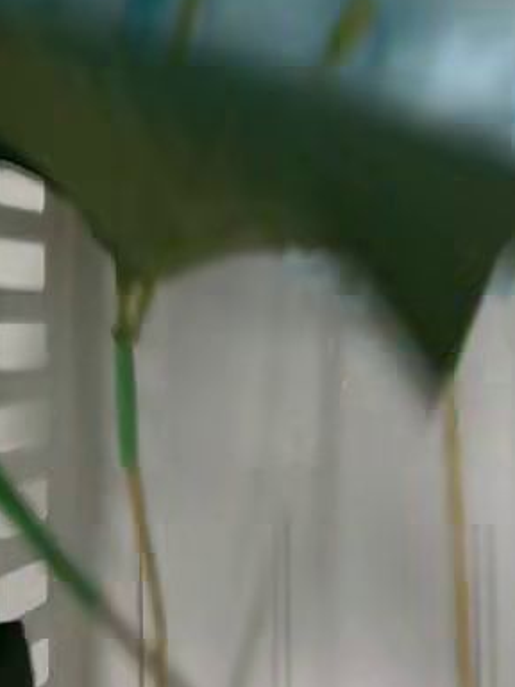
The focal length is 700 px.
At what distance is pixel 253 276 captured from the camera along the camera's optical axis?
0.736ft

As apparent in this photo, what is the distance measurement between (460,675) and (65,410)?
0.146 meters

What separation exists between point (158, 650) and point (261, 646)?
0.037 meters

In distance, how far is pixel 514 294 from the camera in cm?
19.3

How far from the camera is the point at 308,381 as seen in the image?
8.57 inches

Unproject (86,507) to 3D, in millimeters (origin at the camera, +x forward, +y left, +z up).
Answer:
(245, 57, -55)

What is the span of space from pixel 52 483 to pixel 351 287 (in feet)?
0.381

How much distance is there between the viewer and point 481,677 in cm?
20.0

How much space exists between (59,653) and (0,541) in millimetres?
49

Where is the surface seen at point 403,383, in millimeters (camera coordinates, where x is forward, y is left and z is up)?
(206, -43, -12)

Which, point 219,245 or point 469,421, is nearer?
point 469,421

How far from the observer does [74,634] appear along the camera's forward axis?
0.800 ft

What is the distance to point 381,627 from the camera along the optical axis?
0.691 feet

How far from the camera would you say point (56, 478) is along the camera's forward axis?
0.237m

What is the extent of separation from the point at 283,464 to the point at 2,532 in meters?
0.087

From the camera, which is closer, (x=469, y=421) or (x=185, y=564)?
(x=469, y=421)

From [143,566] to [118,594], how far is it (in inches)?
0.55

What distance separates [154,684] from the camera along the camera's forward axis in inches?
9.44

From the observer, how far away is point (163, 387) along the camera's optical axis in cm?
23.6

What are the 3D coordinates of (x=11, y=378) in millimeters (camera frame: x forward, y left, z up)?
(220, 74, -10)

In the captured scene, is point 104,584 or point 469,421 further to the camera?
point 104,584
